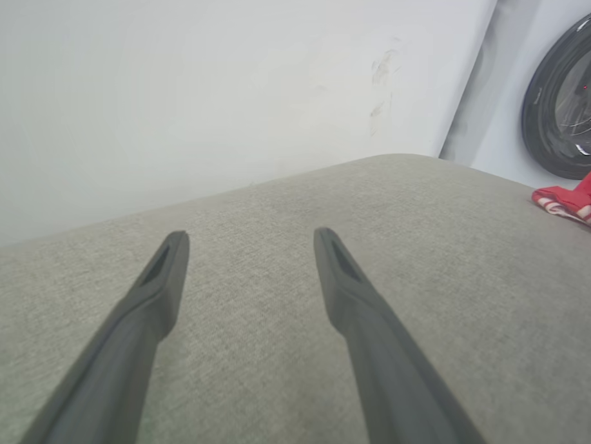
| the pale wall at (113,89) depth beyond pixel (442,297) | 5.4 inches |
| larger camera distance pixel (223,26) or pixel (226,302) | pixel (223,26) |
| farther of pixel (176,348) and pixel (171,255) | pixel (176,348) |
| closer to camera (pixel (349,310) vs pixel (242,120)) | pixel (349,310) |
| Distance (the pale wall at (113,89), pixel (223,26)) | 6.2 inches |
